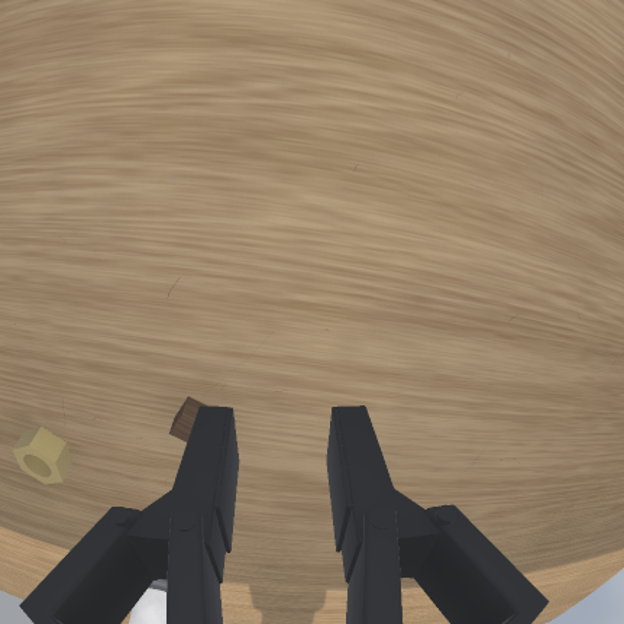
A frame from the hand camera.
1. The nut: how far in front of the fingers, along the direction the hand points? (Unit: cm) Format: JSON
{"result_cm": 6.9}
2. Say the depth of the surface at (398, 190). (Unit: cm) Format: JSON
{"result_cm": 15.1}
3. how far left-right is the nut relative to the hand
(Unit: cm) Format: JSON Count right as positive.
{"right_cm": -16.5}
